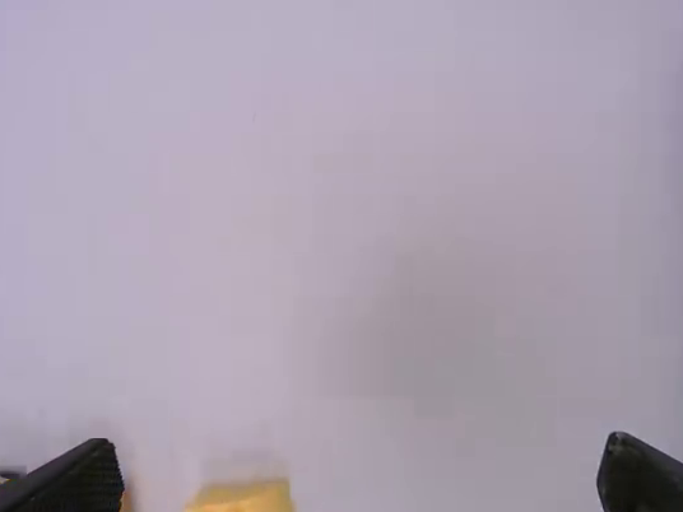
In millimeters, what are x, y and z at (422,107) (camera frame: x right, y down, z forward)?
(40, -74, 251)

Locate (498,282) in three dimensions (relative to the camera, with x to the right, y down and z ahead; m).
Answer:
(0.078, 0.013, 0.245)

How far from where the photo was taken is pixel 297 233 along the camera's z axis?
0.837 feet

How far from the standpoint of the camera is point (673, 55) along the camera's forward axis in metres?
0.240

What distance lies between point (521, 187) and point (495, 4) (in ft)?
0.300

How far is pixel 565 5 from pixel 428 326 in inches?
6.73

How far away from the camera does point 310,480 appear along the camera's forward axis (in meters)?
0.252

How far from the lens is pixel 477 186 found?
0.247 m

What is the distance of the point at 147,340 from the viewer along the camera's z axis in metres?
0.261

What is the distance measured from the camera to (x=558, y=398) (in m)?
0.240

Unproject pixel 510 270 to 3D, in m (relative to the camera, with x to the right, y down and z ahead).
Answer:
(0.083, 0.007, 0.244)

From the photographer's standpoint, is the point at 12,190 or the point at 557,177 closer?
the point at 557,177

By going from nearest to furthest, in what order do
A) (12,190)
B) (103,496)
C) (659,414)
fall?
(103,496)
(659,414)
(12,190)

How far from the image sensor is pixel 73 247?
10.49 inches

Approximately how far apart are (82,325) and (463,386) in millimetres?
201

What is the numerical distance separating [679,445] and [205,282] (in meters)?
0.250

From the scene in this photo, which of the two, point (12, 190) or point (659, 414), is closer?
point (659, 414)

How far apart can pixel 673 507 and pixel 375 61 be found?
9.05 inches

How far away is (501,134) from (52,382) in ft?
0.874

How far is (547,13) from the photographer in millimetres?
246

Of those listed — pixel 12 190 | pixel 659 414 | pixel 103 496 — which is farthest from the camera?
pixel 12 190

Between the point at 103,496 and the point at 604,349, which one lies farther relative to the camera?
the point at 604,349

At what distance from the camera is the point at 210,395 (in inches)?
10.14
